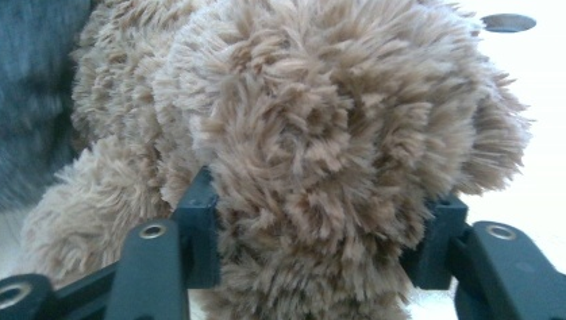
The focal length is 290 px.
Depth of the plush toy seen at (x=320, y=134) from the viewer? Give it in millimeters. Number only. 68
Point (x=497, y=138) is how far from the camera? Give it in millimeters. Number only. 74
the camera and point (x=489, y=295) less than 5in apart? yep
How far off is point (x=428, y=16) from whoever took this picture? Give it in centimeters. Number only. 6.9
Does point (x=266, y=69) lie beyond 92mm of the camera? nope
